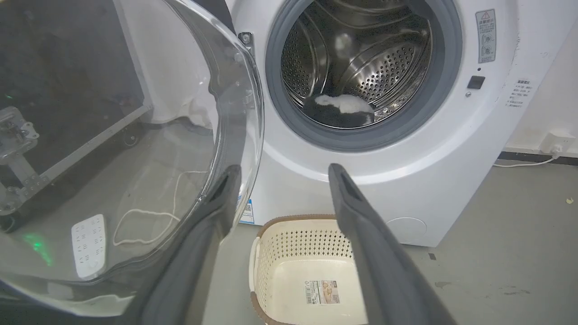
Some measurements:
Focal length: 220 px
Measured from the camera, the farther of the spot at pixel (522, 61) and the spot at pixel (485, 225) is the spot at pixel (485, 225).
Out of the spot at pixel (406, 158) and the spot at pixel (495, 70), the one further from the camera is the spot at pixel (406, 158).
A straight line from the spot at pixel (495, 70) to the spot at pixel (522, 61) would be 3.7 cm long.
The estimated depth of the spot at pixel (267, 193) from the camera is 58.7 cm.
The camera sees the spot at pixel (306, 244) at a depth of 59.4 cm.
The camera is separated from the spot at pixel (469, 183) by 47.0 cm.
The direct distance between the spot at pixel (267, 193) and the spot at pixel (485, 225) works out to 72.7 cm.
